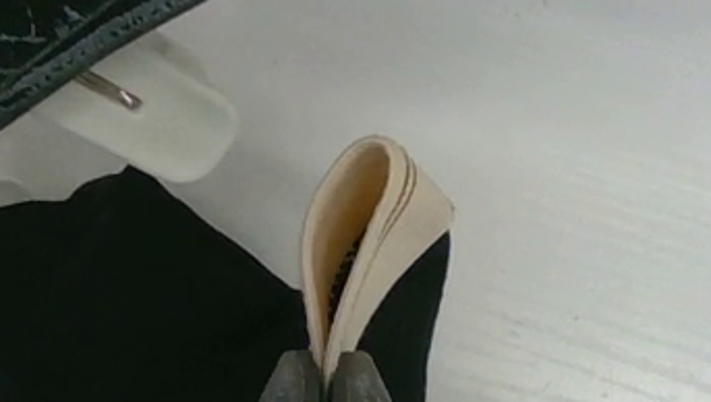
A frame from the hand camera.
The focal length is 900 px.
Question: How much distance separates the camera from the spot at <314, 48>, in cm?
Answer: approx. 27.6 centimetres

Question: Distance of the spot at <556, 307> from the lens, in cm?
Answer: approx. 24.4 centimetres

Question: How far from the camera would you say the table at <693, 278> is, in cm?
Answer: approx. 24.5 centimetres

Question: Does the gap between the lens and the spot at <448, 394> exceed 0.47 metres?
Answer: no

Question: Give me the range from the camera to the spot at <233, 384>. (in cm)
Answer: approx. 23.3 centimetres

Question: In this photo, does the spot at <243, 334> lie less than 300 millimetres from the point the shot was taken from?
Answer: yes

